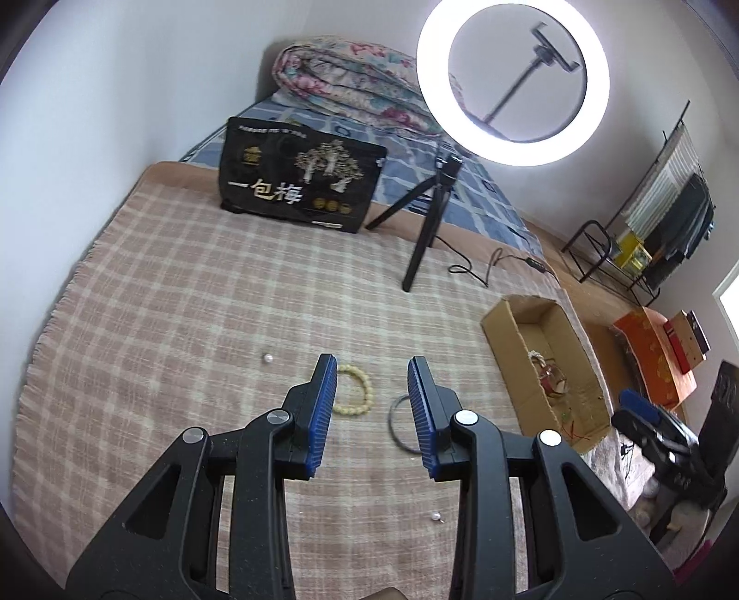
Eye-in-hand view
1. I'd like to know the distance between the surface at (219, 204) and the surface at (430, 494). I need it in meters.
approx 0.487 meters
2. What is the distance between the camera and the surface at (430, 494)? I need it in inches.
I'd estimate 9.3 inches.
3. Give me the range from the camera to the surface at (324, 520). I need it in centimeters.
I'd estimate 19.2 centimeters.
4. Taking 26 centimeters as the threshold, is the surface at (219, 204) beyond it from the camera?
yes
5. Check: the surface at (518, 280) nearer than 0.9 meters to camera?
yes
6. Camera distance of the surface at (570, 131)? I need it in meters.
0.265 meters, roughly.
